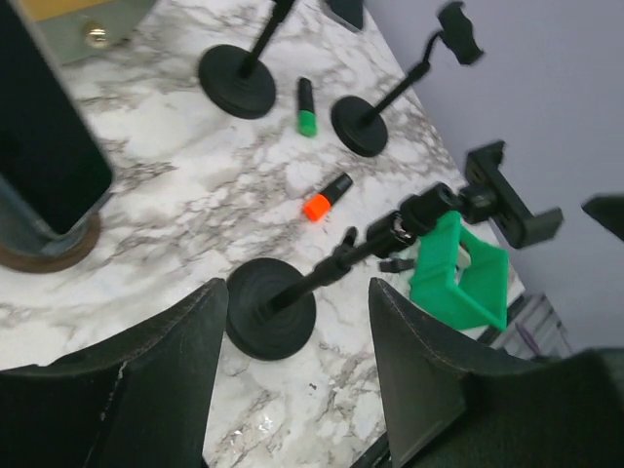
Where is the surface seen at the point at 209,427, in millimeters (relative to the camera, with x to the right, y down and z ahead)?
(-97, 172, 346)

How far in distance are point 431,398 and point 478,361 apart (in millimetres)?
11

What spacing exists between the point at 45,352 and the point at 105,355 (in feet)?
0.96

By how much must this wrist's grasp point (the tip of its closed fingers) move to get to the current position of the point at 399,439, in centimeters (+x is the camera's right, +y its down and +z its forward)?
(2.8, 3.3, -5.2)

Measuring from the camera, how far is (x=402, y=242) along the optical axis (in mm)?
246

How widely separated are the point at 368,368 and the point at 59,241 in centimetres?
35.2

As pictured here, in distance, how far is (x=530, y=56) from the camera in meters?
0.65

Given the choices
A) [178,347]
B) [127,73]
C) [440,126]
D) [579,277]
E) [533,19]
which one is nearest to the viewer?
[178,347]

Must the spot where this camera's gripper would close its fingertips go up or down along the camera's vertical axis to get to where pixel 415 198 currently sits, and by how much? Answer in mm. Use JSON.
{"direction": "up", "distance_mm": 43}

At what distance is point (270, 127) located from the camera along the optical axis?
1.728ft

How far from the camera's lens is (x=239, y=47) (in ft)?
1.73

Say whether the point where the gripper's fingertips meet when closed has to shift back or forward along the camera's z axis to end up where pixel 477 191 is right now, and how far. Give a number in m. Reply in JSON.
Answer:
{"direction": "forward", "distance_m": 0.087}

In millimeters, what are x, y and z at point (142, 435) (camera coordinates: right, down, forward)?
(-34, 39, 75)

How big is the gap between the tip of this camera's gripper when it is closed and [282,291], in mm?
276

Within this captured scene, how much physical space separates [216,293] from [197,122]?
1.262ft

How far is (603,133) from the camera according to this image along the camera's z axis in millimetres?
611

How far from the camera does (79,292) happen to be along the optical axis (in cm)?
32.9

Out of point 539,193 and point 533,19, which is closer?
point 533,19

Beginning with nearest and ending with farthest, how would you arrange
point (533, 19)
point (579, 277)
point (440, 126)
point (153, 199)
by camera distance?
point (153, 199) < point (533, 19) < point (579, 277) < point (440, 126)

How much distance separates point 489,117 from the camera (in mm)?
728

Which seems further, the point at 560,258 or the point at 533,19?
the point at 560,258

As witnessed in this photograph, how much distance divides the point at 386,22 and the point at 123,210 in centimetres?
71.6

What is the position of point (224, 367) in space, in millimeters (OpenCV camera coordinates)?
(-89, 126, 374)

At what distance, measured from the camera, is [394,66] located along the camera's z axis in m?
0.78

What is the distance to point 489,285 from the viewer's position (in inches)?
22.66

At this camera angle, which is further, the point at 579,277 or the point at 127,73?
the point at 579,277

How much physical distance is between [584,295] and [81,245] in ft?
2.62
